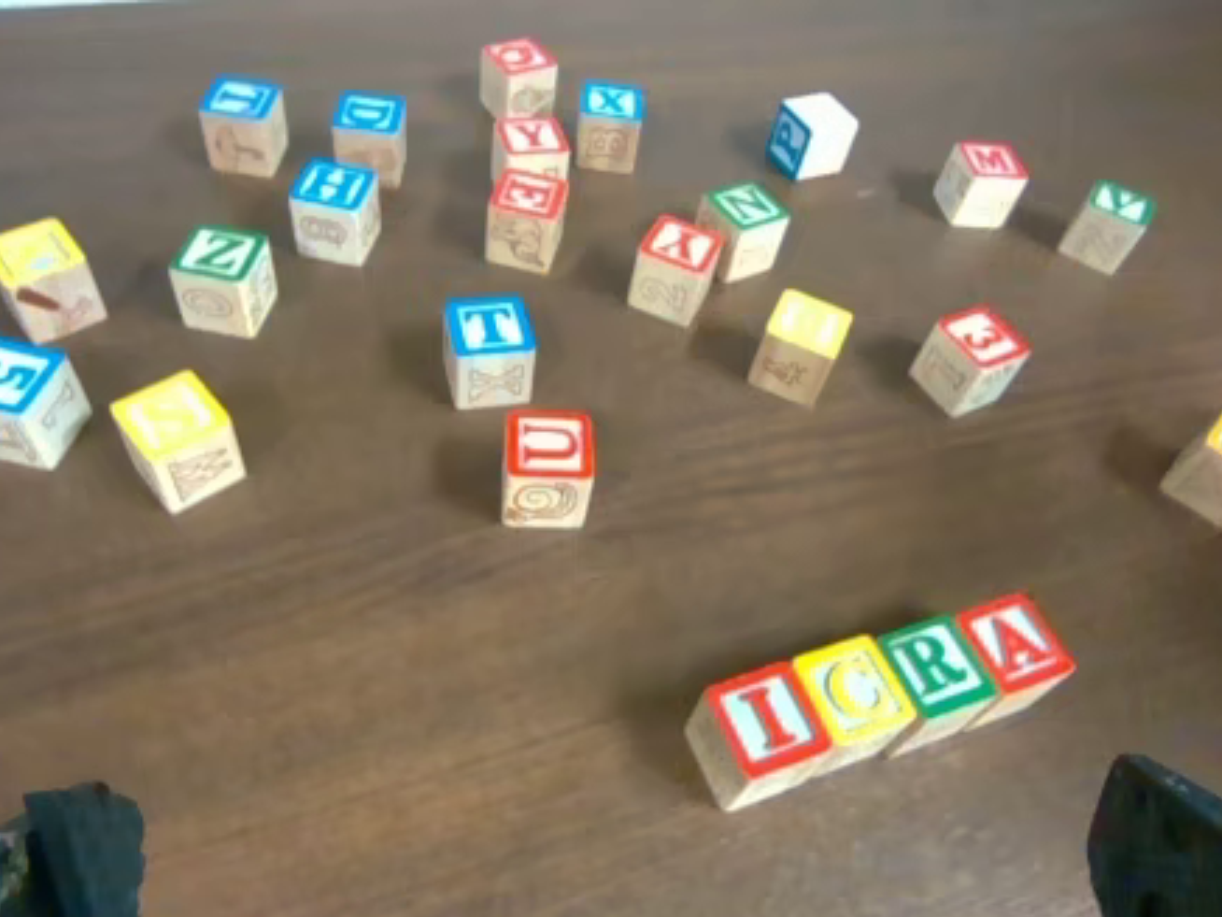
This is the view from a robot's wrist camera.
Q: Is the width of the cube at (177, 433) shorter than 0.72 in? Answer yes or no.
A: No.
Q: To place the cube at (177, 433) at the horizontal centre of the image, should we move it left or right?
A: Right.
